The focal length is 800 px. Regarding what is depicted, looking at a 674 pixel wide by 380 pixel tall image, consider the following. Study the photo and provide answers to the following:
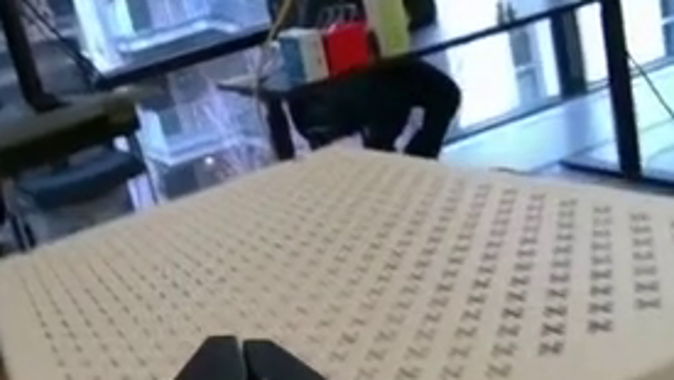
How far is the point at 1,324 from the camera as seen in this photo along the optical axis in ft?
1.037

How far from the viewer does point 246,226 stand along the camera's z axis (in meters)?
0.375

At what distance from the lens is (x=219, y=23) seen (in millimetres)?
3844

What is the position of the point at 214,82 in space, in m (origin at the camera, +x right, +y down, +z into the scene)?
(-0.581, -0.504, 3.699)

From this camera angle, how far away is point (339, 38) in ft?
8.177

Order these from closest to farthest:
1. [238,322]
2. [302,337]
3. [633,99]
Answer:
1. [302,337]
2. [238,322]
3. [633,99]

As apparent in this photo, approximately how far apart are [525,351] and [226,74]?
3607mm

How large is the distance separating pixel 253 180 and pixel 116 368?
8.82 inches

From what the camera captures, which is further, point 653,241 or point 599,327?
point 653,241

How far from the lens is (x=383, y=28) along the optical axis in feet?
8.402

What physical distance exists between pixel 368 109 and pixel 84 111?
2.131m

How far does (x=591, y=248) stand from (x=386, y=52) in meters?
2.344

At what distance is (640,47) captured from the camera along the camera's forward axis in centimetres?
502.8

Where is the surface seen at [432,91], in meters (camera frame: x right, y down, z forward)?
(0.364, -0.393, 3.371)

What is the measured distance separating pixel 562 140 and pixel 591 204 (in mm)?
3910

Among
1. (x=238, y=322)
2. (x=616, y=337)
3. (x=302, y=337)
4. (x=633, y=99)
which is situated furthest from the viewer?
(x=633, y=99)

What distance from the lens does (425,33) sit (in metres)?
2.737

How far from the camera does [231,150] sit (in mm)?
3749

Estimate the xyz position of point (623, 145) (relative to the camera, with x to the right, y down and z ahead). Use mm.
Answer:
(1146, -174, 3561)

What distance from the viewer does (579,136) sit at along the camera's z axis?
4.117m

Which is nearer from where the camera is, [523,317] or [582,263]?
[523,317]

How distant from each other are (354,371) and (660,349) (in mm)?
73

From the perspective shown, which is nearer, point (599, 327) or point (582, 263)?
point (599, 327)
